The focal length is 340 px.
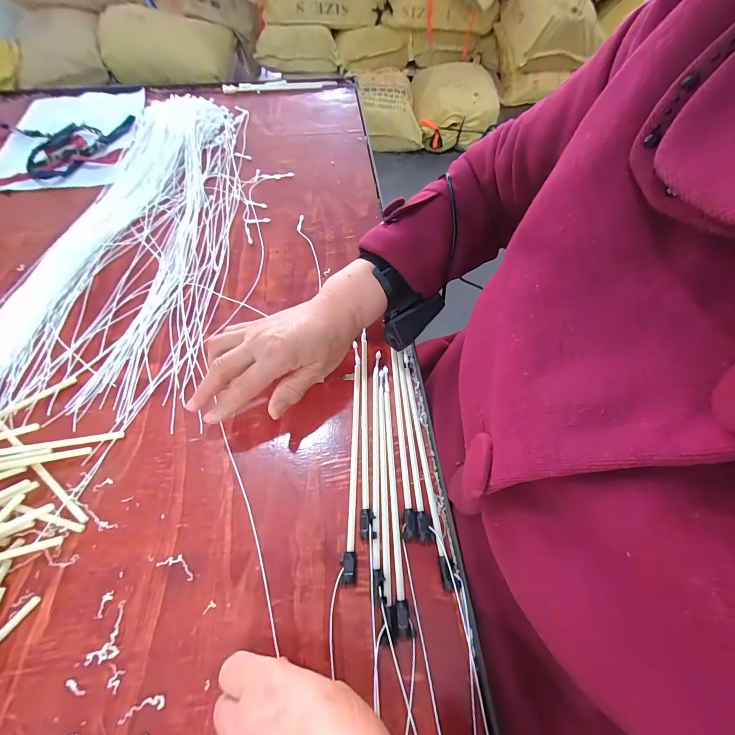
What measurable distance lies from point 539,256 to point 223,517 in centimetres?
31.0

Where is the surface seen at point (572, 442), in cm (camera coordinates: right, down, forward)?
(8.4, 3.1, 14.2)

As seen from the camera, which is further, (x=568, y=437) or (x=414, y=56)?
(x=414, y=56)

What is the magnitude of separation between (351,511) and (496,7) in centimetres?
245.8

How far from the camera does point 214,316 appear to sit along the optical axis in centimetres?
40.8

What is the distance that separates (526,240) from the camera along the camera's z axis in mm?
186

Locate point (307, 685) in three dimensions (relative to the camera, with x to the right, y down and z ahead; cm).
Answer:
(-3.4, 17.7, 19.2)

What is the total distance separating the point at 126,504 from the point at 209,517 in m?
0.076

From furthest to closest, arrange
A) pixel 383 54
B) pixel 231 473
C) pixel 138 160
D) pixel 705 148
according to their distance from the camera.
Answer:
pixel 383 54
pixel 138 160
pixel 231 473
pixel 705 148

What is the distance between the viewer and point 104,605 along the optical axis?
10.45 inches

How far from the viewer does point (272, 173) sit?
54.6 cm

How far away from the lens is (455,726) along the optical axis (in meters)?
0.235

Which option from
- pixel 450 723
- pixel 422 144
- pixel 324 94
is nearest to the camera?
pixel 450 723

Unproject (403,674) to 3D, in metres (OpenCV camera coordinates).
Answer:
(0.026, 0.222, 0.249)

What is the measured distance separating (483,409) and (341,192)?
0.438 metres

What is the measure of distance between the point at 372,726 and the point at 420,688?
0.278ft

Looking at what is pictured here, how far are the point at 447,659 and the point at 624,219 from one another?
0.302m

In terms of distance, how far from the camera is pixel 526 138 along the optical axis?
26.8 cm

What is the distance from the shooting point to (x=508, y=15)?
174.3cm

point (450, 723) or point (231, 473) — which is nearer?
point (450, 723)

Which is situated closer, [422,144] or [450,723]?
[450,723]

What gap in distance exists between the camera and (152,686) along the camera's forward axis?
243mm

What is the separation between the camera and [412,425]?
0.342 m
